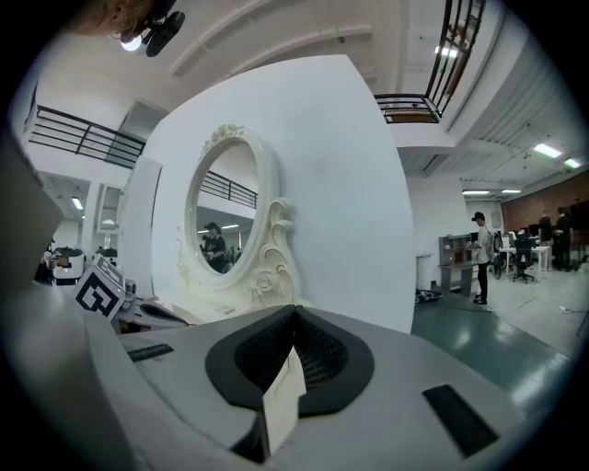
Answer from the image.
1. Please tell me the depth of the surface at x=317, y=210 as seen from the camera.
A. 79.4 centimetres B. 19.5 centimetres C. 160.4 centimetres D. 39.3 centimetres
D. 39.3 centimetres
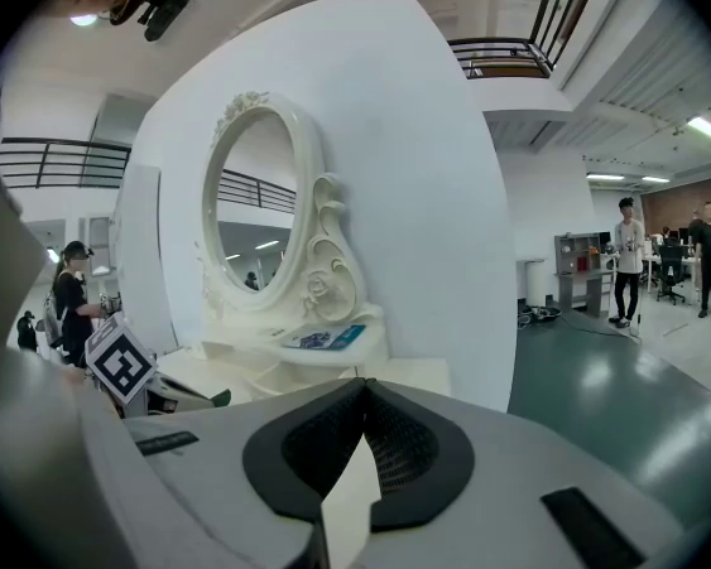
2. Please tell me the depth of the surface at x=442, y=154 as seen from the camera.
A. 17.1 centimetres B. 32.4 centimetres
B. 32.4 centimetres
